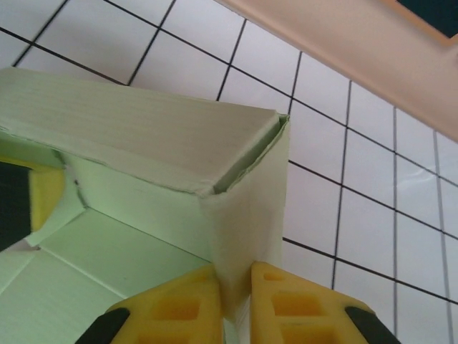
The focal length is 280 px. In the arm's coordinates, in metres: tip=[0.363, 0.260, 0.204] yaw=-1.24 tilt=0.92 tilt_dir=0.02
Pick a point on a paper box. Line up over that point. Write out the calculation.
Paper box: pixel (175, 179)
Spot straight below the gripper: (156, 289)
Error right in the image ≈ -0.027 m (as if seen from straight overhead; perspective puts the point's pixel right of the landing spot)
Error up in the image ≈ 0.021 m
Image right, in the arm's axes = (cos(yaw), sin(yaw)) = (cos(-1.24), sin(-1.24)) = (0.325, -0.946)
Image up, in the arm's axes = (-sin(yaw), cos(yaw)) = (0.946, 0.325)
Move = error right * image right + error up * image up = -0.027 * (0.325, -0.946) + 0.021 * (0.946, 0.325) = (0.011, 0.032) m
New position = tip + move = (0.363, 0.260) + (0.011, 0.032) = (0.374, 0.292) m
Length of the move = sqrt(0.011^2 + 0.032^2) = 0.034 m
Lined up already (within 0.02 m)? 0.034 >= 0.02, so no
